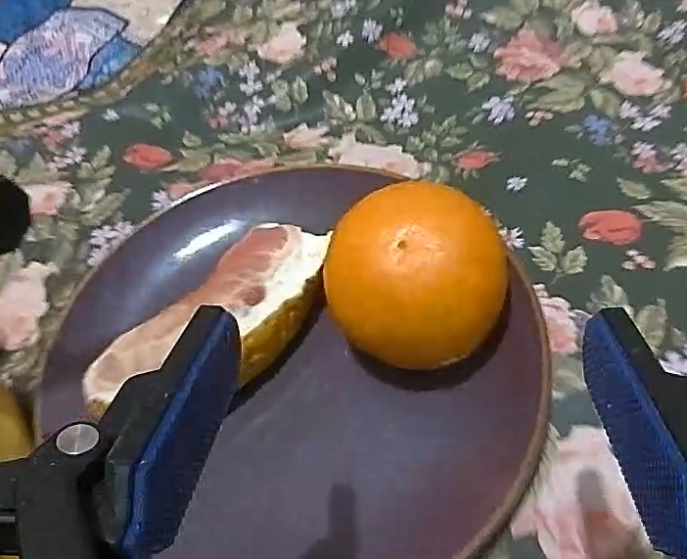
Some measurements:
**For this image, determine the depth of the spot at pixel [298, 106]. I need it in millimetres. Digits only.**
371

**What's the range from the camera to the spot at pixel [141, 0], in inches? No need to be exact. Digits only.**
33

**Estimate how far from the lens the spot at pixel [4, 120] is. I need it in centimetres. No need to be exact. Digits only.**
41

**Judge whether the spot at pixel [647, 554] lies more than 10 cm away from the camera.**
yes

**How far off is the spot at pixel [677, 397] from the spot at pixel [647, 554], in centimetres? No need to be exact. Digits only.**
12

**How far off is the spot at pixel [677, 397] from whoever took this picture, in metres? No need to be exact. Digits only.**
0.08

